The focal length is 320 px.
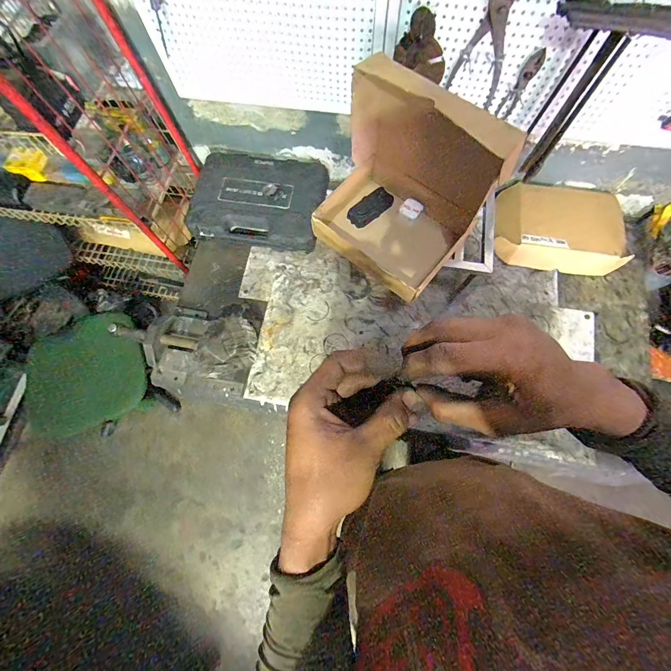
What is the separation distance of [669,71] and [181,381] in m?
1.243

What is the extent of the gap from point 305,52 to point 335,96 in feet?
0.372

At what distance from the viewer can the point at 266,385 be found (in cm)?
87.7

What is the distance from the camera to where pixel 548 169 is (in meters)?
0.913

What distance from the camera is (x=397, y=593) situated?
32.4 centimetres

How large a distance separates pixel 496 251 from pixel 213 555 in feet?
4.961

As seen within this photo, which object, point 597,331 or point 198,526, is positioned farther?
point 198,526

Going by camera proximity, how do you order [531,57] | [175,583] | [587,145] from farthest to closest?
1. [175,583]
2. [587,145]
3. [531,57]

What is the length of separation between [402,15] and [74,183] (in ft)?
3.390

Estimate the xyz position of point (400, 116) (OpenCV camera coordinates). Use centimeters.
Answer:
(11.8, -39.6, 58.3)

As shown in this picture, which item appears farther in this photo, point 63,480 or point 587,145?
point 63,480

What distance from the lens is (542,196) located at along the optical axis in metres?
0.917

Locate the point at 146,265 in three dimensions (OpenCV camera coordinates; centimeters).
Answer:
(-70.4, -25.9, 120.0)

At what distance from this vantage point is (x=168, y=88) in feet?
2.833

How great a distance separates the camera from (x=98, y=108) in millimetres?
714

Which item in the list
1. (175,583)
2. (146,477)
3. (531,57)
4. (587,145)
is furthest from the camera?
(146,477)

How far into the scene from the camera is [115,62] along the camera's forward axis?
74.0 cm

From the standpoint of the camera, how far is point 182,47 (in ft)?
2.350

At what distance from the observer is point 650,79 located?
619mm

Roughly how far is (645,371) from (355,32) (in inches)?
42.44

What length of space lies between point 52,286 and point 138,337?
2.830 ft

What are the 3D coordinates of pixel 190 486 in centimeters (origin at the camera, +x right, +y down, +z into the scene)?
(-62.4, 64.7, 138.3)

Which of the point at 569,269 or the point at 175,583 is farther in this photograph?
the point at 175,583
